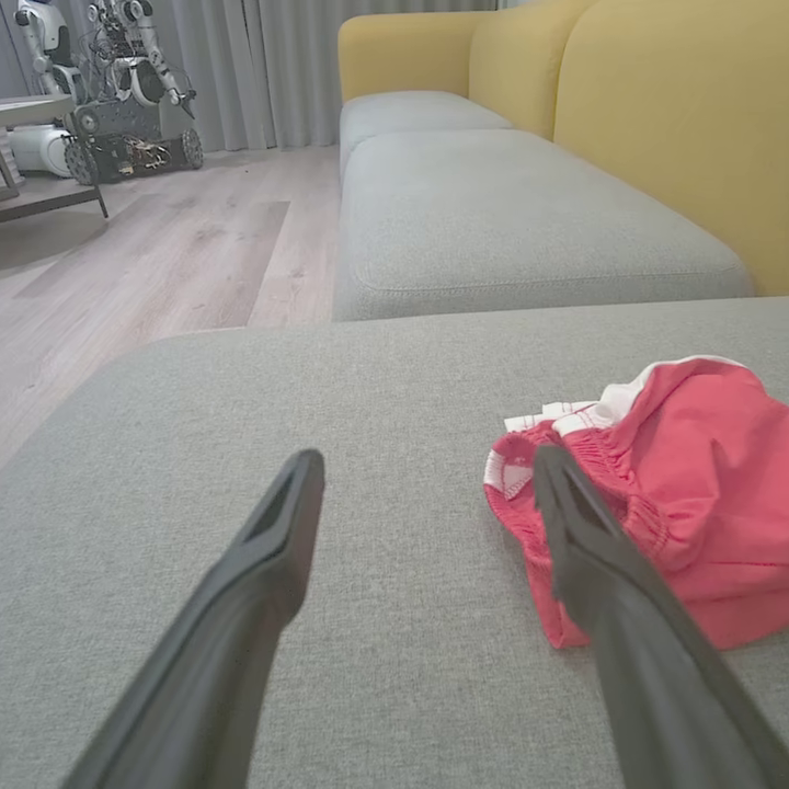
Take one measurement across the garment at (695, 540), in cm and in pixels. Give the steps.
True span ≈ 12.4 cm
Endpoints: (628, 383), (740, 643)
Span in the image = √((740 − 628)² + (643 − 383)²) = 283 px
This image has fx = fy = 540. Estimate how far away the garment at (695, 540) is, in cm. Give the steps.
Depth = focal length × true span ÷ span in the image = 540 × 12.4 ÷ 283 = 23.7 cm
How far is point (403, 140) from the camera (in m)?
1.311
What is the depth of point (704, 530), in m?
0.205
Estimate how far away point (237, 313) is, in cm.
138.1
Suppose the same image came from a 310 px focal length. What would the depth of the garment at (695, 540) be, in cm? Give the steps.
Depth = focal length × true span ÷ span in the image = 310 × 12.4 ÷ 283 = 13.6 cm
